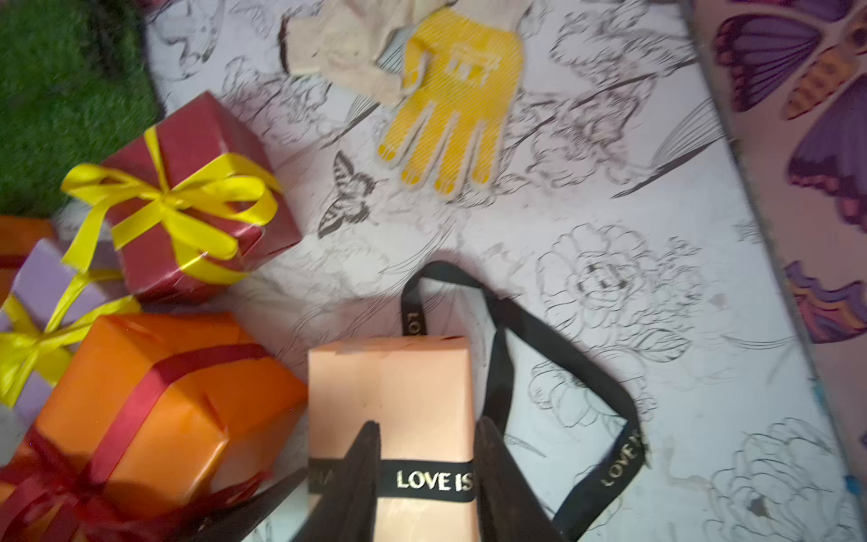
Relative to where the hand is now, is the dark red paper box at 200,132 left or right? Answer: left
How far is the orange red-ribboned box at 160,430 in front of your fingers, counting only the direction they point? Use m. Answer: 0.073 meters
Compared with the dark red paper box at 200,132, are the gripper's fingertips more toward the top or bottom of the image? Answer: bottom
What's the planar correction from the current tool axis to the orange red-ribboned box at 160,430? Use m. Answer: 0.180 meters left; 0.097 meters down
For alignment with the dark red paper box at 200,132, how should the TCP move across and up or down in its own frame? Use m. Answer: 0.201 meters left; 0.066 meters up
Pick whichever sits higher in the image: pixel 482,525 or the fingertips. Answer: the fingertips
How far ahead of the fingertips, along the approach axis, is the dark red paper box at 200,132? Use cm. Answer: 22.4 centimeters
